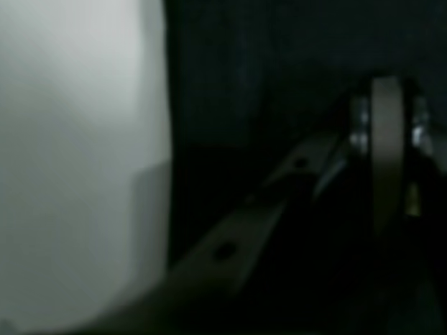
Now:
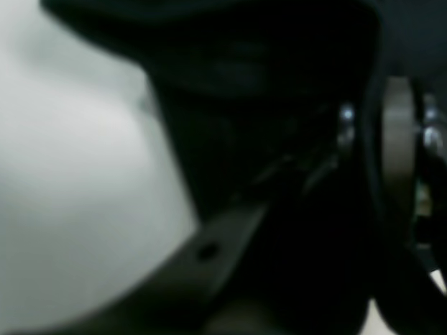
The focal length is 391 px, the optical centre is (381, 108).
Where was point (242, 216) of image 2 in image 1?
on the gripper
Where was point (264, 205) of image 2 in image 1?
on the gripper
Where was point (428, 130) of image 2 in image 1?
on the gripper
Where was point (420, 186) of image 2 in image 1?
on the gripper
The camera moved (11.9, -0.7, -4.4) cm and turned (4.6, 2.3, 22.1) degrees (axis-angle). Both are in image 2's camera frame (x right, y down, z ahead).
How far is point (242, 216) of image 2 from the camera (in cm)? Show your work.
Same point in image 1: it moves with the camera, so can't triangulate
Depth ≈ 7.0 cm
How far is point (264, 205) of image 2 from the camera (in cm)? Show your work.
Same point in image 1: it moves with the camera, so can't triangulate
Depth ≈ 7.3 cm
